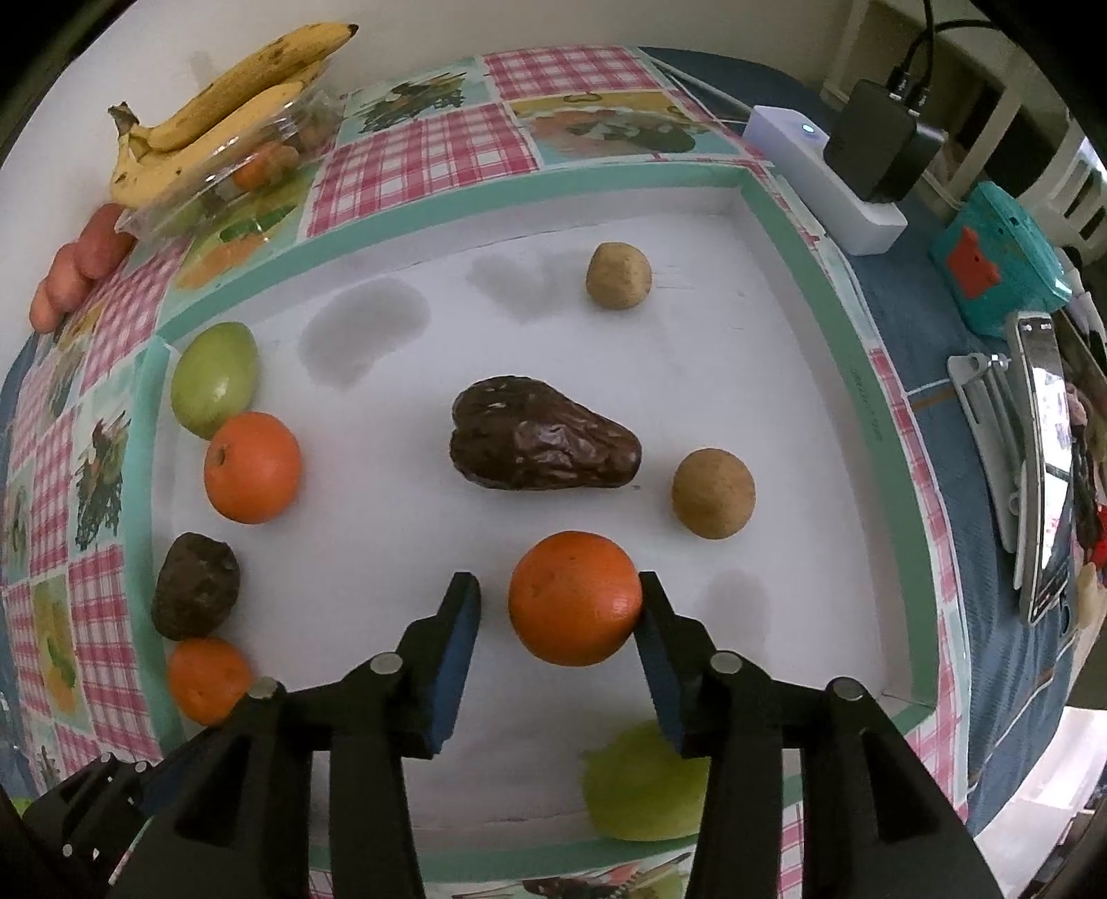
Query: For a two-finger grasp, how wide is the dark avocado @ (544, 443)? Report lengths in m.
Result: 0.029
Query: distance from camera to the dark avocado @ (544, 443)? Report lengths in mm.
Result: 111
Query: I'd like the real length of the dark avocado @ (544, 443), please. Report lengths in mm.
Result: 52
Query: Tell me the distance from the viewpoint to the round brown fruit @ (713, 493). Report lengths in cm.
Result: 11.1
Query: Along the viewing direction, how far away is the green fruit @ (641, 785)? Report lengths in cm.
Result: 8.5
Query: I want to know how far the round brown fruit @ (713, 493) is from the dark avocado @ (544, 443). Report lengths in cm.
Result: 4.8
